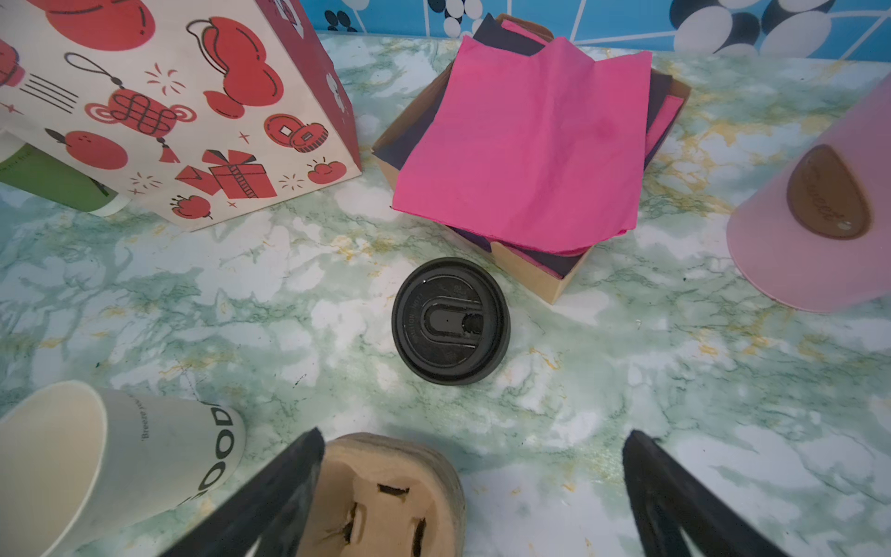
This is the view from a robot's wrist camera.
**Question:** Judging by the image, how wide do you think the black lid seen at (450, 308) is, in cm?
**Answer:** 9 centimeters

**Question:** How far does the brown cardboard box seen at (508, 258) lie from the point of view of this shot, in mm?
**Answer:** 245 millimeters

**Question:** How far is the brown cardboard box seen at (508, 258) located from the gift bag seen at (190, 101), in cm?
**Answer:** 27 centimeters

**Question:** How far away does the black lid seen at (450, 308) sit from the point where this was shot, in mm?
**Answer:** 224 millimeters

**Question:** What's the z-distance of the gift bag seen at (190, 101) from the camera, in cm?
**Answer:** 24 centimeters

